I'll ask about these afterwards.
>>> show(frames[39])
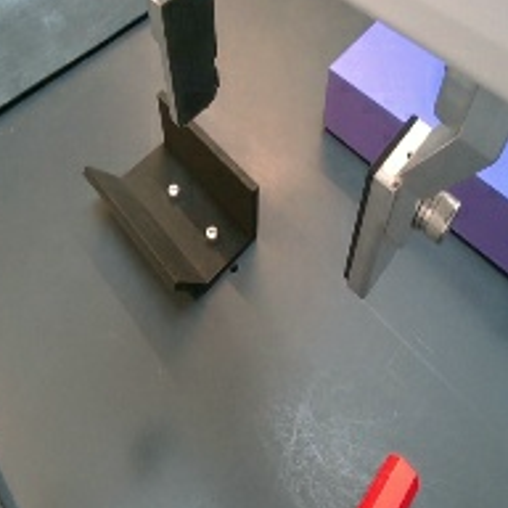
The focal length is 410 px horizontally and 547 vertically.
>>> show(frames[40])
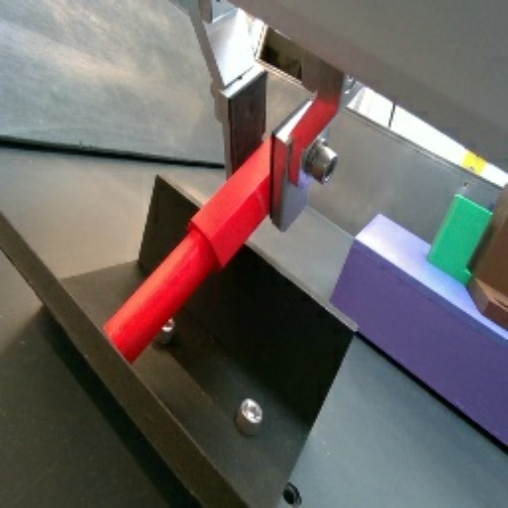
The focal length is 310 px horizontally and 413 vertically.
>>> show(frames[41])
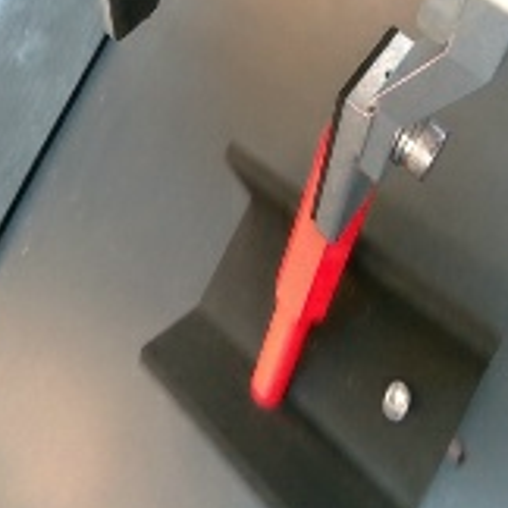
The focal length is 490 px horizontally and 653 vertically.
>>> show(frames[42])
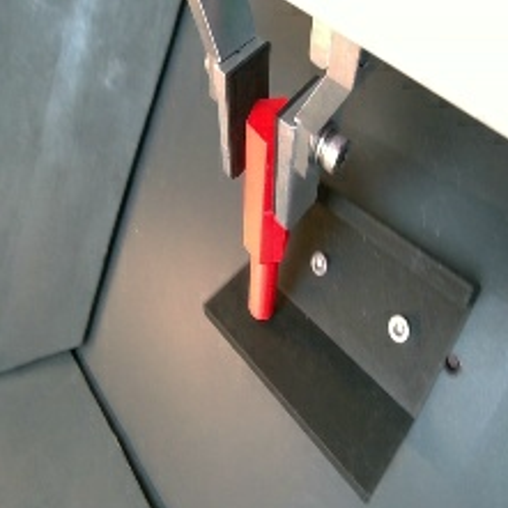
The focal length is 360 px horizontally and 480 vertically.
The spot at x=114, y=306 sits 33.8cm from the camera.
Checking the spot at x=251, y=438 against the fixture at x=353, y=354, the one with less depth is the fixture at x=353, y=354.
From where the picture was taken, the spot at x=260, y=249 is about 16.7cm away.
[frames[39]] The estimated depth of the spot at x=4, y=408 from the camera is 28.8cm.
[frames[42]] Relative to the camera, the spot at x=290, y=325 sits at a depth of 21.2cm.
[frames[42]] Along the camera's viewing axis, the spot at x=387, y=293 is 18.9cm out.
